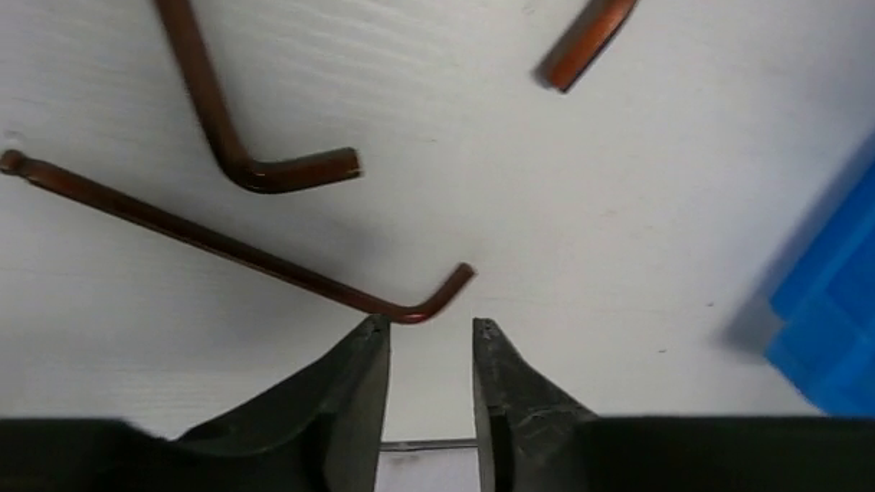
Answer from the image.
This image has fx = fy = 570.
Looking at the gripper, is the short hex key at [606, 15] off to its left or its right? right
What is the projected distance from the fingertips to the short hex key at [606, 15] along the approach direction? 81 millimetres
